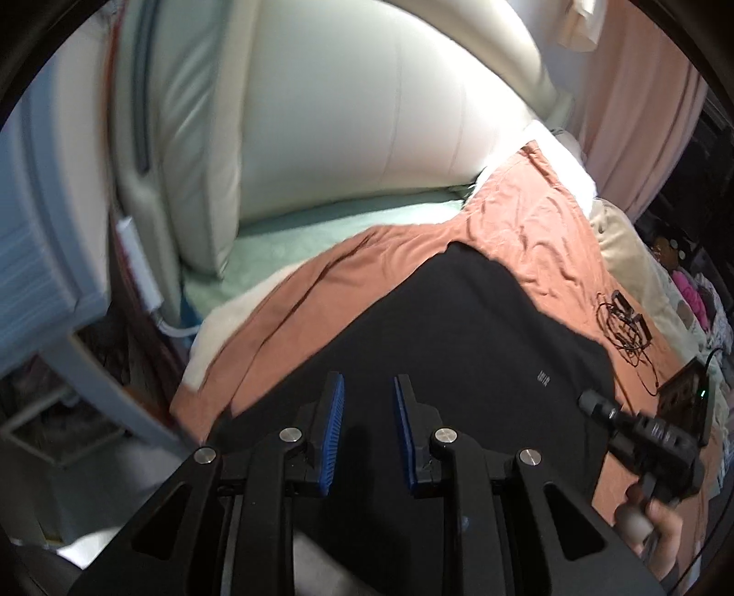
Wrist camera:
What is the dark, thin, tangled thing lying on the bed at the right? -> It looks like a bundle of black cable.
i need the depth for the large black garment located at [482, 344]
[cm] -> ~21.8 centimeters
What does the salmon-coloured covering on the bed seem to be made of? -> Soft woven fabric
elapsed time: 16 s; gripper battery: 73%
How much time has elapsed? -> The elapsed time is 16 s.
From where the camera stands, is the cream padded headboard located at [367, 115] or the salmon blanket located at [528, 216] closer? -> the cream padded headboard
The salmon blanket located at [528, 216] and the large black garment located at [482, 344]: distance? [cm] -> ~53.1 centimeters
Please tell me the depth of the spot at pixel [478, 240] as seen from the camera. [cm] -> ~51.2 centimeters
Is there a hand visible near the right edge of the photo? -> Yes, at the lower right.
